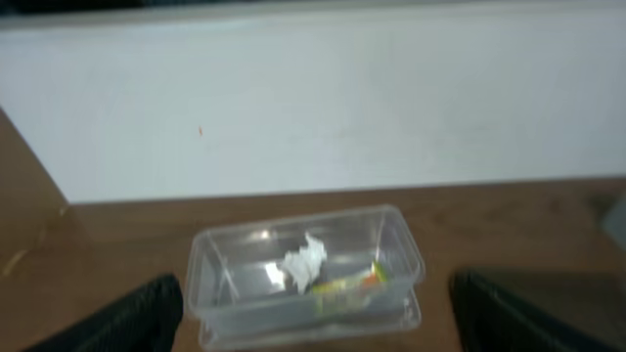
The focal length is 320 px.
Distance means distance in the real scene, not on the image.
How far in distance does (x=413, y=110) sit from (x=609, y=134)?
0.420 m

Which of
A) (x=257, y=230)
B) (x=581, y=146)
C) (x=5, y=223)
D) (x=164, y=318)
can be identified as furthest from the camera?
(x=581, y=146)

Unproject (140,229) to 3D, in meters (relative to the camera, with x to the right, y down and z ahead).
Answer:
(-0.362, 0.109, 0.653)

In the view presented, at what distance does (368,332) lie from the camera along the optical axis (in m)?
0.460

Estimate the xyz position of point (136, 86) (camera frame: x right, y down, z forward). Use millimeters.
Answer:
(-319, -161, 561)

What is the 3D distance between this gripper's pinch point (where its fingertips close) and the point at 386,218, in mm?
438

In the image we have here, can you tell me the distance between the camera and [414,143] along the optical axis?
2.114ft

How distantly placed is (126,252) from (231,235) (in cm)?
26.0

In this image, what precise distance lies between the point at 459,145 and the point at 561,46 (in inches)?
9.07

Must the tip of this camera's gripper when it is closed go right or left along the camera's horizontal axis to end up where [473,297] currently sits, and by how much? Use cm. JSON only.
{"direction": "right", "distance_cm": 4.0}

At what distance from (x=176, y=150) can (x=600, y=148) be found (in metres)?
0.881

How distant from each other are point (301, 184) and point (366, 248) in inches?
8.47

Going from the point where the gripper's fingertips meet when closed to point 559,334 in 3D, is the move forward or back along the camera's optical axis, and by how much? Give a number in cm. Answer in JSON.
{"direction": "back", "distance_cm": 3.5}

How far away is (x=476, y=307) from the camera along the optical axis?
0.250 ft

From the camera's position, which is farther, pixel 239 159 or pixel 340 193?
pixel 340 193

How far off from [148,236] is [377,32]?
575 millimetres

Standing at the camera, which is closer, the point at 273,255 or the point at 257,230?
the point at 257,230

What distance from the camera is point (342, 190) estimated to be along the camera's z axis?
0.718 m

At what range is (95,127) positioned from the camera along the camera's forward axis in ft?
2.004

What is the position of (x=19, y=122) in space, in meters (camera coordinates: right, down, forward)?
(-0.567, -0.103, 0.601)

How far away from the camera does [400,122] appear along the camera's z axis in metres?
0.615

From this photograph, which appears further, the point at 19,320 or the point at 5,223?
the point at 5,223

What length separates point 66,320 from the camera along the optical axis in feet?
1.642

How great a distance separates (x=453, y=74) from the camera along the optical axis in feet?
1.829

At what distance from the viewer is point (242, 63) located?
0.540 meters

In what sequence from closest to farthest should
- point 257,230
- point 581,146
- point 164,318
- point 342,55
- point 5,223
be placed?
point 164,318
point 257,230
point 342,55
point 5,223
point 581,146

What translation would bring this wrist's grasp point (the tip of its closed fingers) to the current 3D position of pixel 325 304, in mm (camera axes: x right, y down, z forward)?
(14, 142, 342)
